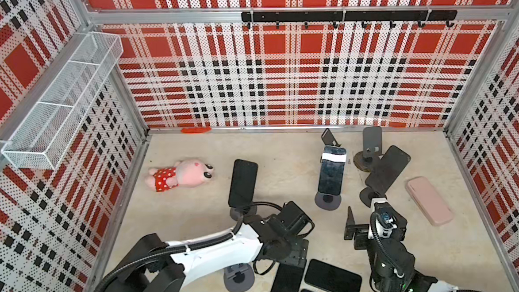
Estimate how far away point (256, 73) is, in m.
1.105
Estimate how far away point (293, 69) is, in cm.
109.2
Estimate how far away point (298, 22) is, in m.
0.960
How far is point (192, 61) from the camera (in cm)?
105.0
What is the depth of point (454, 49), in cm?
102.3
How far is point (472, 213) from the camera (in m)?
1.000
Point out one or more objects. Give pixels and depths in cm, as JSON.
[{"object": "white wire mesh basket", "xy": [41, 140], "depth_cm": 69.3}, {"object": "black hook rail", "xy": [363, 16], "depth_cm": 89.5}, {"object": "pink plush toy", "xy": [188, 172], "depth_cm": 100.1}]
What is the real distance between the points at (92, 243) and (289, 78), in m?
0.802
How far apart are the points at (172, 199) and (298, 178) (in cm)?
41.7
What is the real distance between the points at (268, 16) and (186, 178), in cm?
53.3
